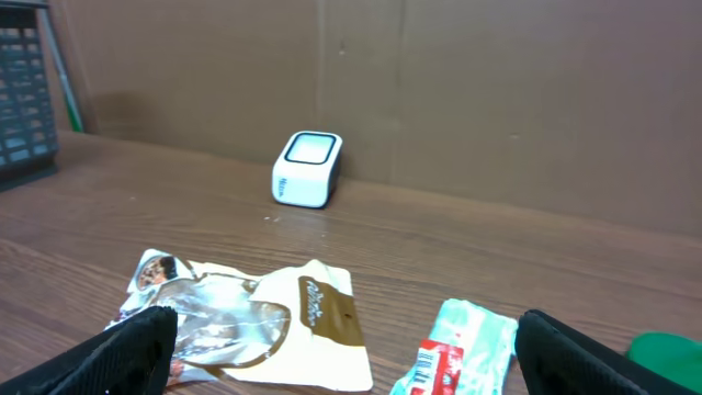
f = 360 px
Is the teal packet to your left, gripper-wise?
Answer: No.
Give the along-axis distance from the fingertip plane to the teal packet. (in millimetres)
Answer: Around 136 millimeters.
